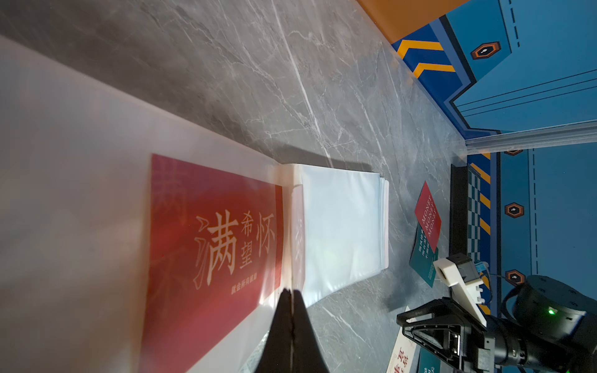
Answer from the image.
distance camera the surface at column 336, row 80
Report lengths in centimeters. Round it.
Roughly 30 cm.
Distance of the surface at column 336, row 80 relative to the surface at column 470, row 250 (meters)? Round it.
Close to 0.60 m.
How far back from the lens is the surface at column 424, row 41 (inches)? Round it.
Maybe 17 in.
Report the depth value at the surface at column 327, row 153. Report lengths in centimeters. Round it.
Roughly 28 cm.
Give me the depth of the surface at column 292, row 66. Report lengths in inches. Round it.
Its depth is about 10 in.
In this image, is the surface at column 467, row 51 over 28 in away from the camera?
No.
